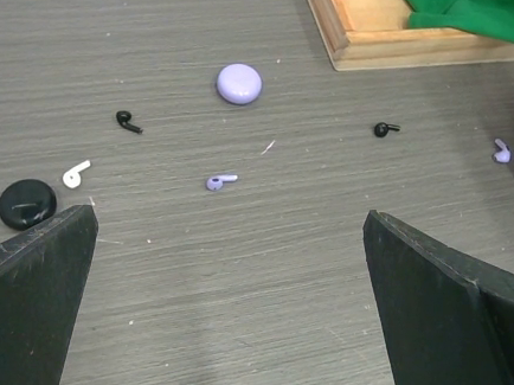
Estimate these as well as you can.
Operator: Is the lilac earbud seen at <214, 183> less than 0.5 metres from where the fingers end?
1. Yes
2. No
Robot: 1
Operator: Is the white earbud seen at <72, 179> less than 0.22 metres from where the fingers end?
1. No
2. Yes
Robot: 1
